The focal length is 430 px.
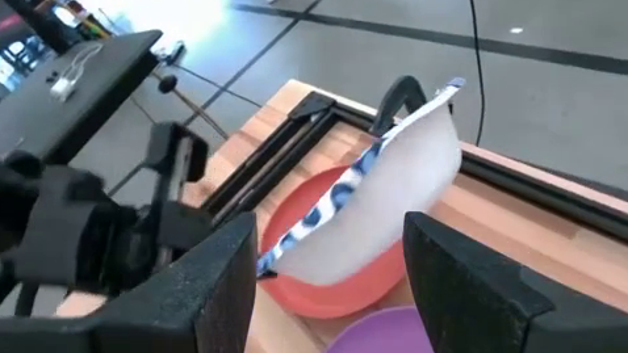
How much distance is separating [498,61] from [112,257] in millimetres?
1844

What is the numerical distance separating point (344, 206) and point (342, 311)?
0.274 meters

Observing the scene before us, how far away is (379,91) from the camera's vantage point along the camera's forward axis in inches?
79.21

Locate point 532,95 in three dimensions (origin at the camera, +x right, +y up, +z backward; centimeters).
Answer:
(81.1, 30.4, -159.2)

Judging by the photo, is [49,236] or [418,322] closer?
[49,236]

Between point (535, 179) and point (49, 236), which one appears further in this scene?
point (535, 179)

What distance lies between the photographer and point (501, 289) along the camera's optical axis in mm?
69

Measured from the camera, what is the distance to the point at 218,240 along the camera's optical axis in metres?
0.087

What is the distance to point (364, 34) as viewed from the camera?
2374 mm

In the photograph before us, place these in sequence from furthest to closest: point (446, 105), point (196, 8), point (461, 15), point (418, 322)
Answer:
1. point (196, 8)
2. point (461, 15)
3. point (418, 322)
4. point (446, 105)

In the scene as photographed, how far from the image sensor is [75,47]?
1.138 m

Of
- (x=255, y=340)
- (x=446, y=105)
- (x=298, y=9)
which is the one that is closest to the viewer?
(x=446, y=105)

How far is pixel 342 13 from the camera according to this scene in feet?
8.692

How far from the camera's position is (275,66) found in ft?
8.593

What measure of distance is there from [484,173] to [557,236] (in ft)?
0.312

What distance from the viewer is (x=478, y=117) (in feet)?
5.358

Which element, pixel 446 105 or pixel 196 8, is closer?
pixel 446 105

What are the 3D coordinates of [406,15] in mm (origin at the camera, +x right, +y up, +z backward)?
(506, 886, -2303)

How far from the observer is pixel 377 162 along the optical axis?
0.205 metres

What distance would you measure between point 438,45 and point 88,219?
6.676 feet

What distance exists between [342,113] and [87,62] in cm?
72.2

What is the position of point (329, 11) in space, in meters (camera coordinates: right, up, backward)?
(0.099, 1.095, -2.760)

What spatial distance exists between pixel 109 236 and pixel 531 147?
147.8cm
